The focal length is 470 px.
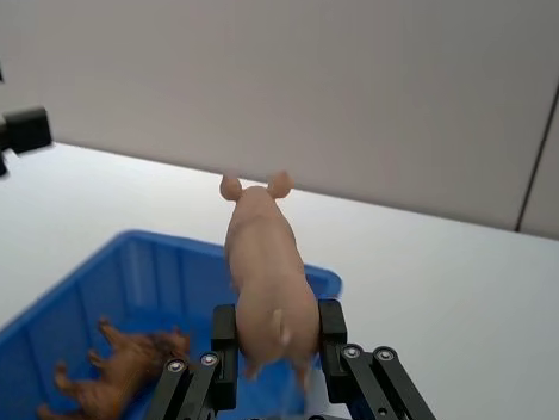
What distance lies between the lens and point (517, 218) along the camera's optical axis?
52.9 cm

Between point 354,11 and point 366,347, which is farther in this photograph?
point 354,11

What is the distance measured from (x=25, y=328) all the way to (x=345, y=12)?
0.424 meters

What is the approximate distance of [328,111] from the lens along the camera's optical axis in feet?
1.827

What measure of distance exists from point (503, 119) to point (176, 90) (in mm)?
396

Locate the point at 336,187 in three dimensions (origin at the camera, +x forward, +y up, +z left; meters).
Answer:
(0.598, 0.028, -0.072)

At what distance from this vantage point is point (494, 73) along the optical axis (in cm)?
47.5

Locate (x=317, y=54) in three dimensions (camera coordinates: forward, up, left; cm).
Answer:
(53.1, 17.7, -4.3)

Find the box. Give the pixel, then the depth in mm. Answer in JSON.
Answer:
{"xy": [160, 271], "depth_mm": 375}

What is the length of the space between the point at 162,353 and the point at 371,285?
0.674ft

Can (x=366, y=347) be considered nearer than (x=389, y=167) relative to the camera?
Yes

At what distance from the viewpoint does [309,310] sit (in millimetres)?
155

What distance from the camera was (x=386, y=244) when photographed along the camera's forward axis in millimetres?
504

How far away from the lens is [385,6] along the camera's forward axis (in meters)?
0.485

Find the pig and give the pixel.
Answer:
[268, 271]

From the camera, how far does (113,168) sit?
2.101 ft

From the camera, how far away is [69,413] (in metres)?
0.291

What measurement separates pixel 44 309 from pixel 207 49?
15.32 inches

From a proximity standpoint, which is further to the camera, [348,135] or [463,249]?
[348,135]
